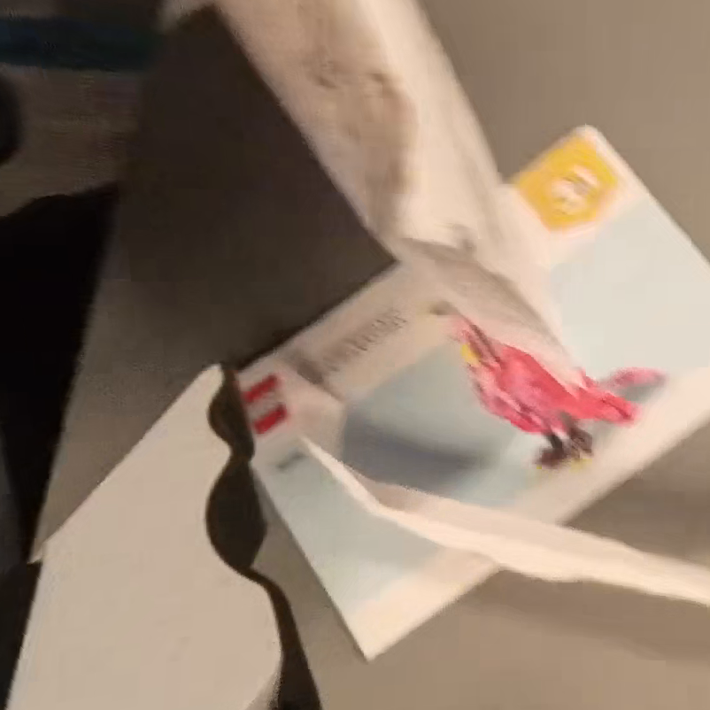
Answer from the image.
depth check: the surface at (146, 626) beyond the surface at (178, 100)? Return JSON. -> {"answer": false}
Who is nearer to the camera, the surface at (702, 605) or the surface at (567, 351)? Return JSON. -> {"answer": "surface at (702, 605)"}
Quick one: depth of the surface at (491, 514)? (Unit: m) Return JSON. -> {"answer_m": 0.257}
Which sits further from the lens, the surface at (516, 340) or the surface at (673, 300)? Return JSON. -> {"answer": "surface at (673, 300)"}
